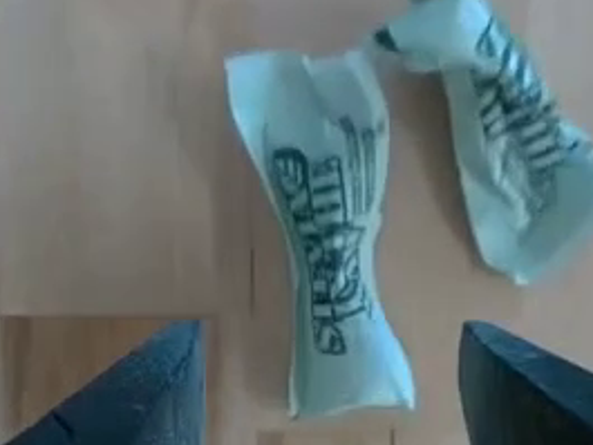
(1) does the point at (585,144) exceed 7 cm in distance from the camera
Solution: Yes.
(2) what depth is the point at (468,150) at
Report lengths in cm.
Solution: ~12.3 cm.
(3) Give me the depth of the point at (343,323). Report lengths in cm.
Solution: ~11.8 cm.
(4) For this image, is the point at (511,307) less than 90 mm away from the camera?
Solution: No.
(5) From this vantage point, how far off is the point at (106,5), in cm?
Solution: ~12.0 cm.
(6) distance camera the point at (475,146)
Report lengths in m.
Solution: ~0.122 m.
